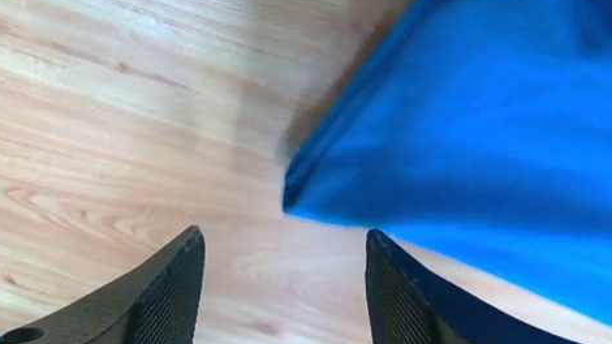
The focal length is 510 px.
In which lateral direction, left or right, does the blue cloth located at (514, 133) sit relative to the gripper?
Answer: right
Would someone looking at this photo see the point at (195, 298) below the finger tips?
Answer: yes
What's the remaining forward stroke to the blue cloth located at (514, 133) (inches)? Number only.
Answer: 0.8
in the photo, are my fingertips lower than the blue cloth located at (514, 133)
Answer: yes
